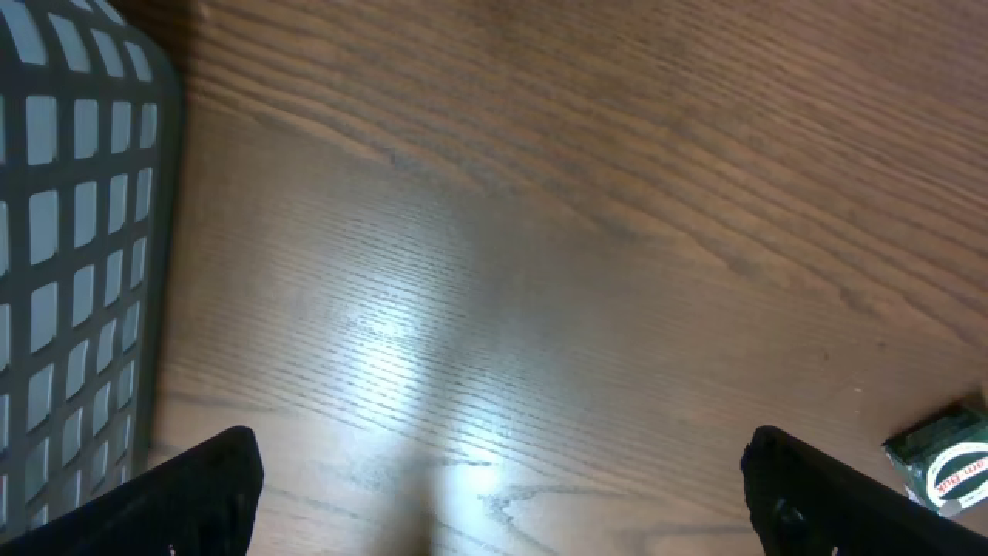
TCP lateral offset to the dark green Zam-Buk ointment box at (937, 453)	304 mm right.
fingertip plane to the dark green Zam-Buk ointment box	184 mm.
